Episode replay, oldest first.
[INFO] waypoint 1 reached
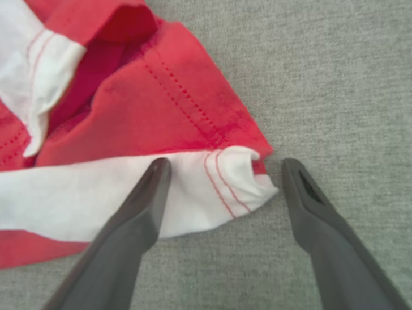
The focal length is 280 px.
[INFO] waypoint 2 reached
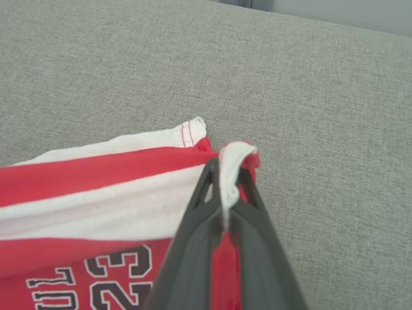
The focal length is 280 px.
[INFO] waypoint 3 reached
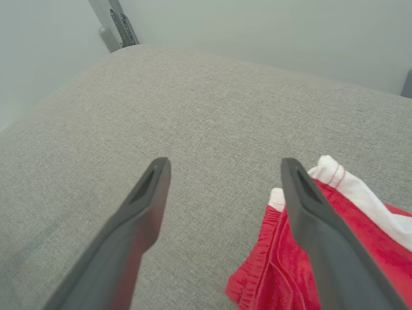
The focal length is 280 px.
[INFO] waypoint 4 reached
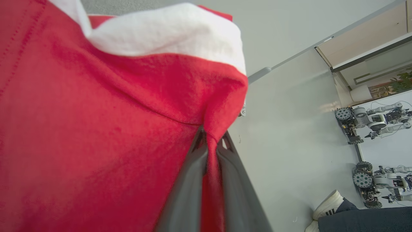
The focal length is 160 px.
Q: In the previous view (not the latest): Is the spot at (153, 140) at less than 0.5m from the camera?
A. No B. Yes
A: B. Yes
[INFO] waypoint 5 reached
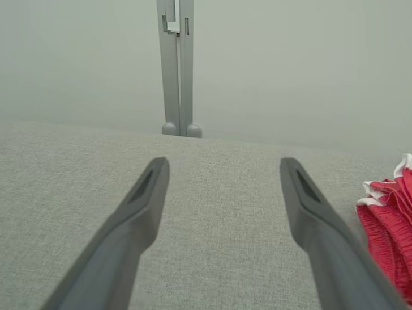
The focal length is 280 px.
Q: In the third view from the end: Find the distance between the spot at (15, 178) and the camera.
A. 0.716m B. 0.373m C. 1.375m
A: B. 0.373m
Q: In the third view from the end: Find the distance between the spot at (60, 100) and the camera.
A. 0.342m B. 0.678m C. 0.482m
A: C. 0.482m
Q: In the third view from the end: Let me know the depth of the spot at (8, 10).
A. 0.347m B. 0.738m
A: B. 0.738m
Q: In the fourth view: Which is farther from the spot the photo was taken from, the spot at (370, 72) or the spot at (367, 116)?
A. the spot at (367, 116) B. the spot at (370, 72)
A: B. the spot at (370, 72)
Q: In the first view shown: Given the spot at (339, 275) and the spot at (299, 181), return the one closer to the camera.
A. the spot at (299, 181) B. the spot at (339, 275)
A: B. the spot at (339, 275)
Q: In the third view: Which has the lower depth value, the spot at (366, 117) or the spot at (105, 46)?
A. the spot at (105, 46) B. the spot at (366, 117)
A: B. the spot at (366, 117)
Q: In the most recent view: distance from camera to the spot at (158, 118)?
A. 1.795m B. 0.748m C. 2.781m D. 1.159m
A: B. 0.748m
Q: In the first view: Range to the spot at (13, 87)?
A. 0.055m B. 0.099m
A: B. 0.099m
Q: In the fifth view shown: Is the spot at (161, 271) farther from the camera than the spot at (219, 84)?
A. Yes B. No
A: B. No
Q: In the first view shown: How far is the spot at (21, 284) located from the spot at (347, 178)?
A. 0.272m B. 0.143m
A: B. 0.143m
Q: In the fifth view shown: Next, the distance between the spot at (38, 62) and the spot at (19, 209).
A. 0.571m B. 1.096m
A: A. 0.571m
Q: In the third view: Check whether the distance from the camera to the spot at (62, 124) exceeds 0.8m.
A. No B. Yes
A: A. No
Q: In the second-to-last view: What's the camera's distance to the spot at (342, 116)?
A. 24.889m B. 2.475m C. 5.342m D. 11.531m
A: B. 2.475m
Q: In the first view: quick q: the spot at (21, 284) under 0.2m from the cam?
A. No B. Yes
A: B. Yes
